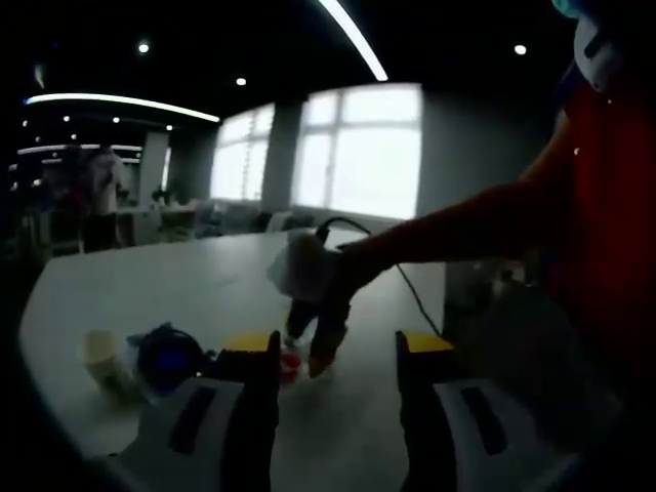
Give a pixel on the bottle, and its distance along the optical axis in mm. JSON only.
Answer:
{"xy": [291, 361], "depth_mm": 256}

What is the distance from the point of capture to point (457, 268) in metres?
2.09

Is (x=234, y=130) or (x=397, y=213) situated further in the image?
(x=234, y=130)

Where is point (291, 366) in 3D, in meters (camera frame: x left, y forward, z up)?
(0.061, 0.255, -0.170)

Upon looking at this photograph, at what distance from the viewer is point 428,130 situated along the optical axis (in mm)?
2137

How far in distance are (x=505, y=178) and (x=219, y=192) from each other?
4750 mm

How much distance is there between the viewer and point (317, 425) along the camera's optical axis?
18.6 centimetres

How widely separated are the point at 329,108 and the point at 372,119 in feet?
2.30

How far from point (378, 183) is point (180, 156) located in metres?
5.49

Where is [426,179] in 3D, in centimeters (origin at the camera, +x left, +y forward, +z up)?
(-100.9, 222.7, 67.7)

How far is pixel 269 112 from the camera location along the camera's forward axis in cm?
320.7

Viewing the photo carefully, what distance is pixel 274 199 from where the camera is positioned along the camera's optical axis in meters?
3.25

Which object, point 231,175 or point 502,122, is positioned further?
point 231,175

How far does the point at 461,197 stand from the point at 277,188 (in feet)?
8.42

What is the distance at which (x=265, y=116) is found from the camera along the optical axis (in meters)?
3.25

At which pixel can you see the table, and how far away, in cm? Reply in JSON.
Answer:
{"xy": [154, 282], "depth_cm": 44.6}

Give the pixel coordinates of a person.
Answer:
(97, 190)

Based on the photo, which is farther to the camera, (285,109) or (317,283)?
(285,109)

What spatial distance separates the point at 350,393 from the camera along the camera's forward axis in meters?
0.25

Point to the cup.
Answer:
[103, 359]

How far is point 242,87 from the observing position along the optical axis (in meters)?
2.99
